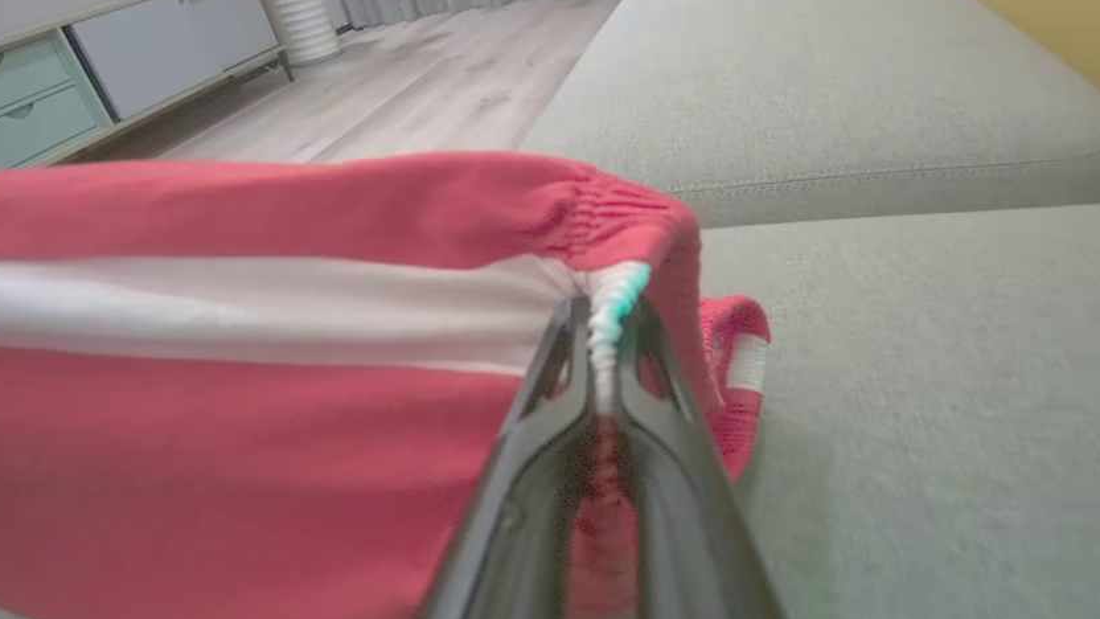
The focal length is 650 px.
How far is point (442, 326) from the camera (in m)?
0.121
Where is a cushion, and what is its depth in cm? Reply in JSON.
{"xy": [799, 87], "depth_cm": 58.7}
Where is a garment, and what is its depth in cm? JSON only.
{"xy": [135, 378], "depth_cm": 13.4}
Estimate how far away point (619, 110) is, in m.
0.644
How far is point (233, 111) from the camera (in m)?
2.672
